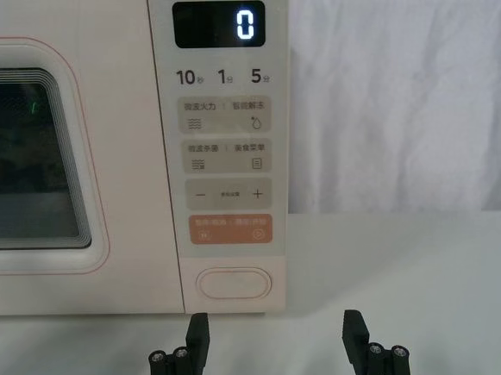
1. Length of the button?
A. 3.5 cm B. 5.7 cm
B. 5.7 cm
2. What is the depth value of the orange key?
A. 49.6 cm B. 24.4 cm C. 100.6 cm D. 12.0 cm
B. 24.4 cm
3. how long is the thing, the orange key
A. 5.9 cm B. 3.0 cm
A. 5.9 cm
